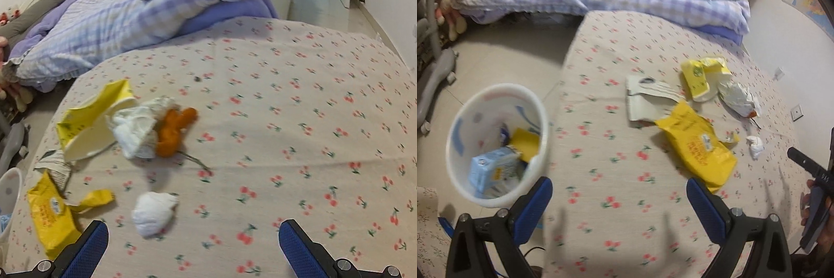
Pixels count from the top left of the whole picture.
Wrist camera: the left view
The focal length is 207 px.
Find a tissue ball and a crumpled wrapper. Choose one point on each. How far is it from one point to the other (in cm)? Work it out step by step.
Tissue ball: pixel (154, 212), depth ~ 17.0 cm
Crumpled wrapper: pixel (136, 129), depth ~ 18.3 cm
Gap across the image ~ 7.6 cm
Depth gap = 18.3 - 17.0 = 1.3 cm
Total distance = sqrt(gap across the image**2 + depth gap**2) = sqrt(7.6**2 + 1.3**2) = 7.7 cm
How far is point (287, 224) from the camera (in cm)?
9.9
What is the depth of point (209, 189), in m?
0.188
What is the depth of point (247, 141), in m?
0.204
